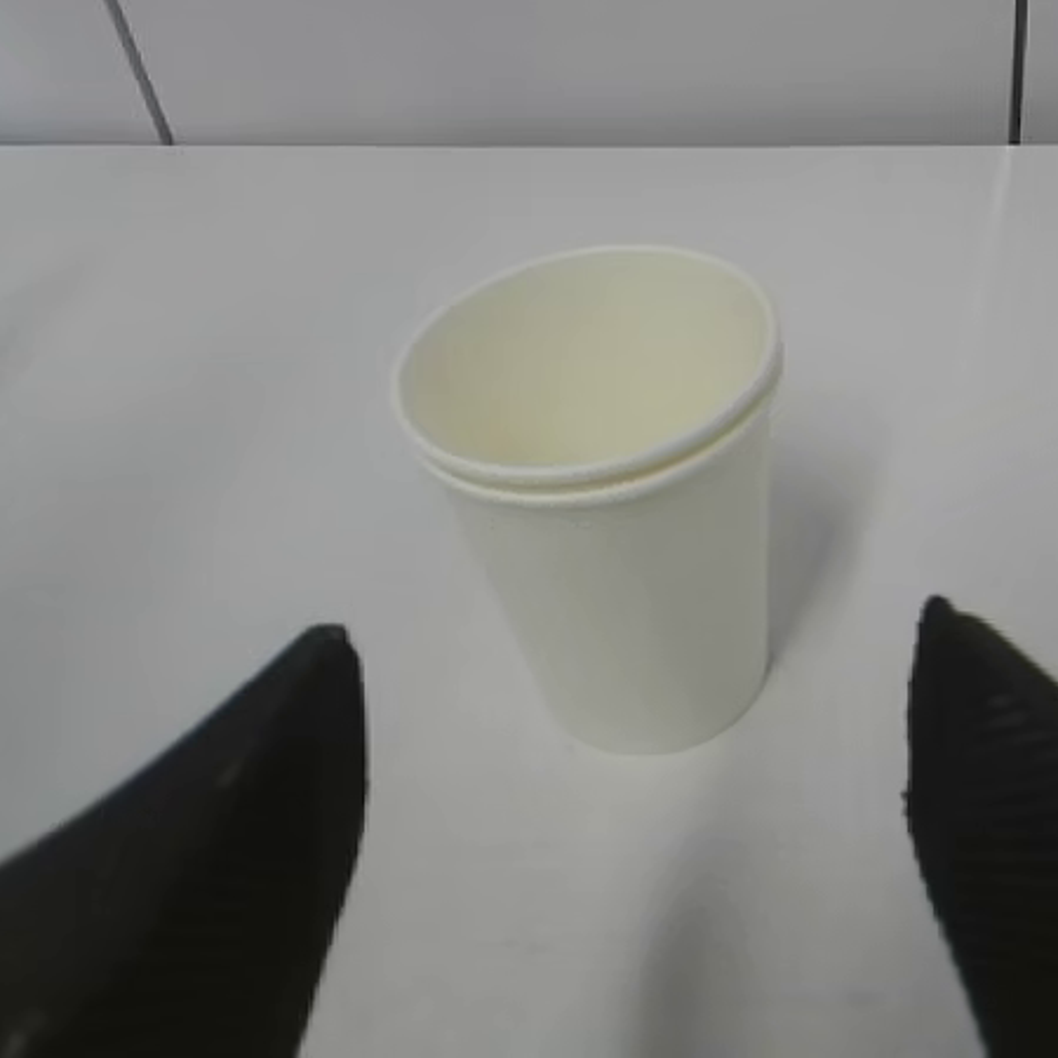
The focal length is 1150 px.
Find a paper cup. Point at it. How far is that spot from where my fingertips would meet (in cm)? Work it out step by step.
Where the fingertips would meet: pixel (633, 693), depth ≈ 12.1 cm
Paper cup: pixel (584, 400), depth ≈ 25.2 cm
Ahead = object depth − fingertip depth = 25.2 − 12.1 = 13.1 cm
Right of the fingertips ≈ -1.2 cm
Down from the fingertips ≈ -3.6 cm
Distance = √(ahead² + right² + down²) = √(13.1² + (-1.2)² + (-3.6)²) = 13.6 cm
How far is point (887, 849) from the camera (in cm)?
22.1
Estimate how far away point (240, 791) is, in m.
0.085
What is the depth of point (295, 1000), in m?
0.099
